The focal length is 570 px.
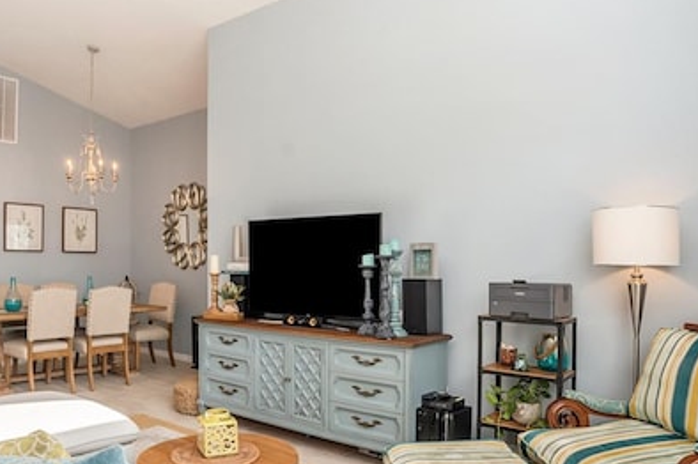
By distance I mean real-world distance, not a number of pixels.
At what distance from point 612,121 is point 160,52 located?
4.19 meters

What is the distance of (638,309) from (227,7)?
151 inches

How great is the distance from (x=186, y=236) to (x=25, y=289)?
1.87 metres

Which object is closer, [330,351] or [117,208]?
[330,351]

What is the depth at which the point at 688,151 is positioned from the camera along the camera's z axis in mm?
3003

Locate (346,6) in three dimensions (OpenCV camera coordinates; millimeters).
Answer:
(-35, -1621, 4294)

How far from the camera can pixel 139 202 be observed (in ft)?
24.1

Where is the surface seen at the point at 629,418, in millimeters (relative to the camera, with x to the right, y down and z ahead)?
(1300, 878, 2697)

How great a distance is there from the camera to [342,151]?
14.0ft

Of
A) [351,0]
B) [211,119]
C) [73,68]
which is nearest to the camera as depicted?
[351,0]

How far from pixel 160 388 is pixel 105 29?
133 inches

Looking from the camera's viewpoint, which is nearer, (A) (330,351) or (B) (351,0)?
(A) (330,351)

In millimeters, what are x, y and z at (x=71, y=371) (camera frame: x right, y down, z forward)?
(-2590, 1297, 5044)

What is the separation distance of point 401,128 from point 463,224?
2.63 feet

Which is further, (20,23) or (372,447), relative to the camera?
(20,23)

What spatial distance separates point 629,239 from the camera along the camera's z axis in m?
2.77

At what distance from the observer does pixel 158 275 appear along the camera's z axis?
6.99 meters

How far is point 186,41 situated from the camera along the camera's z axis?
5.39m

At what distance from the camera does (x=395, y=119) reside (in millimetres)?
4003

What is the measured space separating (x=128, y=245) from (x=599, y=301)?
237 inches

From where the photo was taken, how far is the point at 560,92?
134 inches

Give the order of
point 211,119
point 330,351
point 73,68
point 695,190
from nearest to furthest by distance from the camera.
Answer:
point 695,190 → point 330,351 → point 211,119 → point 73,68

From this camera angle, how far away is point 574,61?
3.36 m
